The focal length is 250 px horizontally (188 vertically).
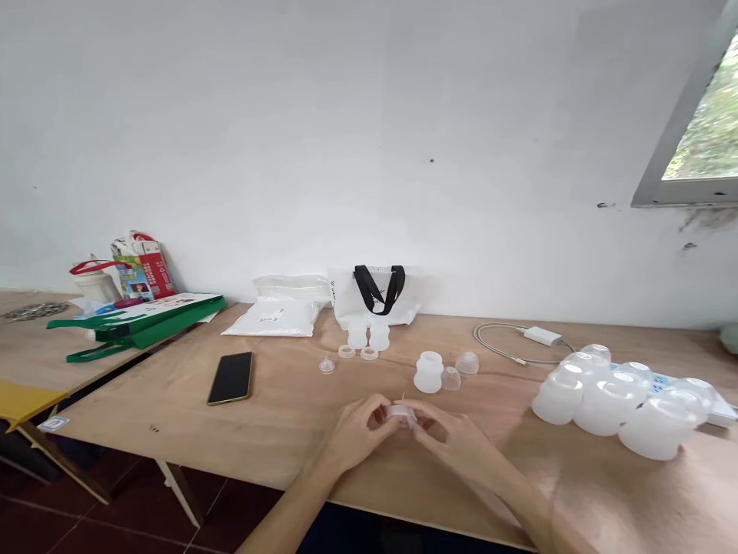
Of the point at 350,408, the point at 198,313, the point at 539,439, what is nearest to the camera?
the point at 350,408

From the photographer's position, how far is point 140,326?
0.595 metres

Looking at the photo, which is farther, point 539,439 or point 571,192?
point 571,192

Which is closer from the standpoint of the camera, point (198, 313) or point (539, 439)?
point (539, 439)

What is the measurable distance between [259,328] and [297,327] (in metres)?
0.117

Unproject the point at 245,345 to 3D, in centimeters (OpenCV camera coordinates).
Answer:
(-34.5, 25.4, 64.3)

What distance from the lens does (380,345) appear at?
63.0 cm

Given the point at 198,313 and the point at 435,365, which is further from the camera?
the point at 198,313

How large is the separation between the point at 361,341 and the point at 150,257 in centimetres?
84.7

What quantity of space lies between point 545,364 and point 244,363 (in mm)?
704

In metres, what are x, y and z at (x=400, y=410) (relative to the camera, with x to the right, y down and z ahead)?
(0.045, 0.262, 0.369)

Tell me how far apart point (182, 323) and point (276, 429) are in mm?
559

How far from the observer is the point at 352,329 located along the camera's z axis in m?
0.634

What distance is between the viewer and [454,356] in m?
0.631

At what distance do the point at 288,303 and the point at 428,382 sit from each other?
52.7 centimetres

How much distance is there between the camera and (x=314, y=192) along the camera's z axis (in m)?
0.681

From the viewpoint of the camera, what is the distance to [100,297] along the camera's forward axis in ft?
2.604

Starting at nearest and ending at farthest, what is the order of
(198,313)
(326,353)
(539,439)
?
(539,439) < (326,353) < (198,313)

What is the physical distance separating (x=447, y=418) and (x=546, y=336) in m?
0.519

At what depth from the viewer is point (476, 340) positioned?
0.696 m

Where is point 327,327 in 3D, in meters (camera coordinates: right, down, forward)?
(-0.130, 0.208, 0.745)

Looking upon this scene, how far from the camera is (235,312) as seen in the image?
0.834 meters

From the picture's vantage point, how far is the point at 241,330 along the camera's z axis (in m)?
0.679
